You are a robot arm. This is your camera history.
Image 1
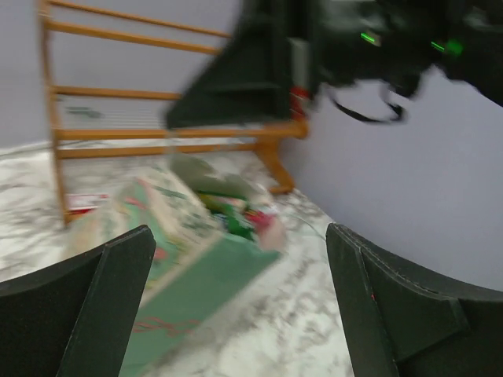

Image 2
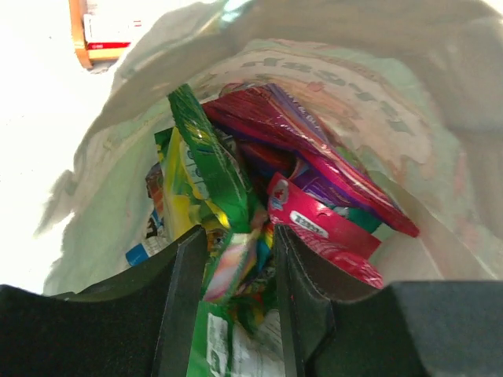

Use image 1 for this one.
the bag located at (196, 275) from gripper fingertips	145 millimeters
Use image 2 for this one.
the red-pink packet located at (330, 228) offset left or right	47 millimeters right
